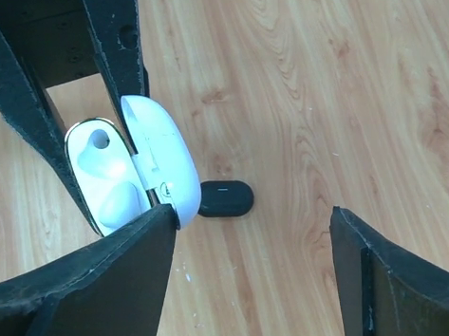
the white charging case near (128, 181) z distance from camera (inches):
5.9
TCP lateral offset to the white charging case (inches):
1.8 to the left
